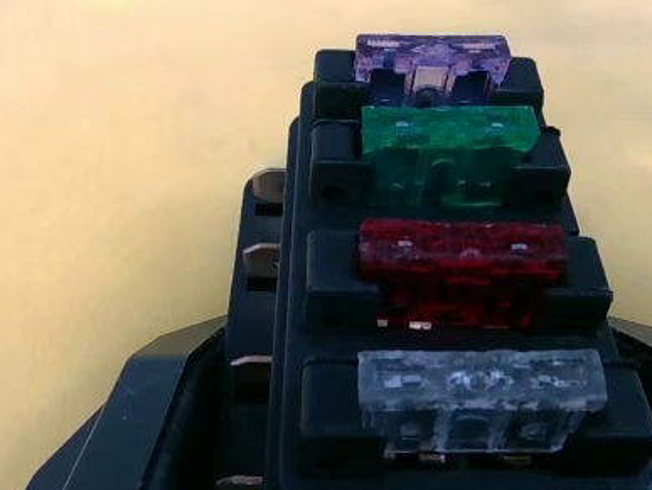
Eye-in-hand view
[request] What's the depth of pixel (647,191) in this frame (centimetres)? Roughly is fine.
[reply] about 13 centimetres
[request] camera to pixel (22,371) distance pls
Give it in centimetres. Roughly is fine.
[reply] about 10 centimetres
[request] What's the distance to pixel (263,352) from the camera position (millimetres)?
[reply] about 83 millimetres
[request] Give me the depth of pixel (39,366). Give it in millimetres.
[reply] about 101 millimetres
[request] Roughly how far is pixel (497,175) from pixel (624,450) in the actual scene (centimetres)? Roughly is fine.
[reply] about 4 centimetres
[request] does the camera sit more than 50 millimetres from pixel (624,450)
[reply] yes
